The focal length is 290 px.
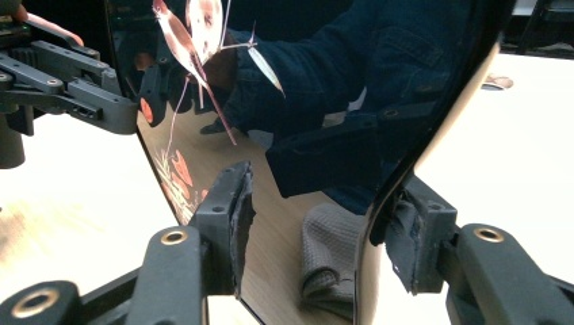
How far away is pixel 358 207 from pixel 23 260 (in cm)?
29.9

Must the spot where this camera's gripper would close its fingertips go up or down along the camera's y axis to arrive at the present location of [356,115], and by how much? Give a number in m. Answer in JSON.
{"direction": "up", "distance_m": 0.020}

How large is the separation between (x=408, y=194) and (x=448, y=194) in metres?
0.18

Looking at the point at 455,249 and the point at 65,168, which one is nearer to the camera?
the point at 455,249

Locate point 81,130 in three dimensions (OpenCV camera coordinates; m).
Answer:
(-0.279, -0.045, 0.400)

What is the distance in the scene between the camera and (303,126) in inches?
3.20

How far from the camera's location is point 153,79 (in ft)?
0.54

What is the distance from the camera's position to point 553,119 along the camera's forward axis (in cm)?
28.6

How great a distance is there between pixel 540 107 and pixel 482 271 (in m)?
0.34

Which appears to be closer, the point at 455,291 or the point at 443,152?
the point at 455,291

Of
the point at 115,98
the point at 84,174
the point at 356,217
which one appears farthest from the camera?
the point at 84,174

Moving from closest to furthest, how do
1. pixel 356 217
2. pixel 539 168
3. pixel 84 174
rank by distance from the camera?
pixel 356 217, pixel 539 168, pixel 84 174

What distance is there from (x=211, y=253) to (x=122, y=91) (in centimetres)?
16.8

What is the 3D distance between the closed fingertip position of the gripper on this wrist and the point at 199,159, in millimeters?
67

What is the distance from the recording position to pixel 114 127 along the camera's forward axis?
0.637 ft

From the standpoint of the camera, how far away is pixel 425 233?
2.88 inches

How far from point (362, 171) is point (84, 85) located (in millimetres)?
197

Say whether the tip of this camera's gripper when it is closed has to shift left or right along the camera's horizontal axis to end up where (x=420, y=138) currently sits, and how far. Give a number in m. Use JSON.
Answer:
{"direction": "right", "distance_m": 0.020}

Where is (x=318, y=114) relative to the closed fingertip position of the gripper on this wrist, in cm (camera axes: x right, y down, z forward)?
(0.0, -2.1, -3.5)

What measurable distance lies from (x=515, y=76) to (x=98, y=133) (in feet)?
1.75

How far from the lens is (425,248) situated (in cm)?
7.4

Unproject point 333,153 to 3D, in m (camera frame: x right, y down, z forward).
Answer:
(0.013, -0.003, 0.078)

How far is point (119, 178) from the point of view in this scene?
1.017ft

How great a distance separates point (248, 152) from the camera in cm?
10.2

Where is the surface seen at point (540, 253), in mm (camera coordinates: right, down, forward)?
(167, 59, 191)

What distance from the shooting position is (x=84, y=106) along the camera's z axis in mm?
187

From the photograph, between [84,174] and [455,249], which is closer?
[455,249]
